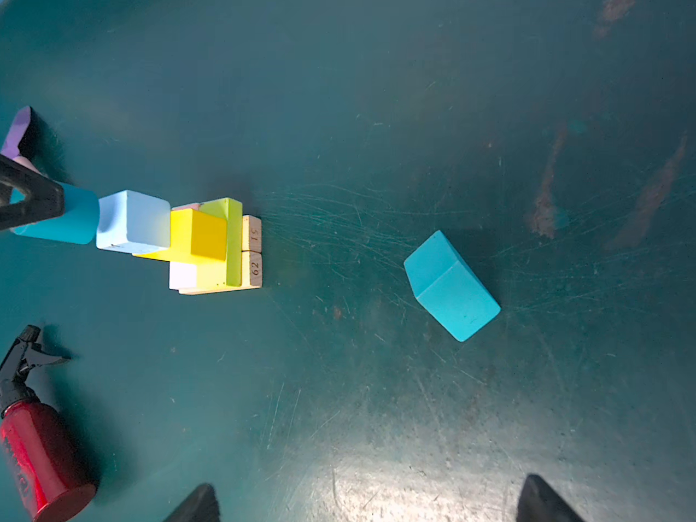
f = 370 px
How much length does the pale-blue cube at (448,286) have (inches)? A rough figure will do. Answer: Approximately 2in
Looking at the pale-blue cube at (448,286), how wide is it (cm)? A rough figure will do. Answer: Approximately 3cm
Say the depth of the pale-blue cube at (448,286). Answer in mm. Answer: Approximately 195mm
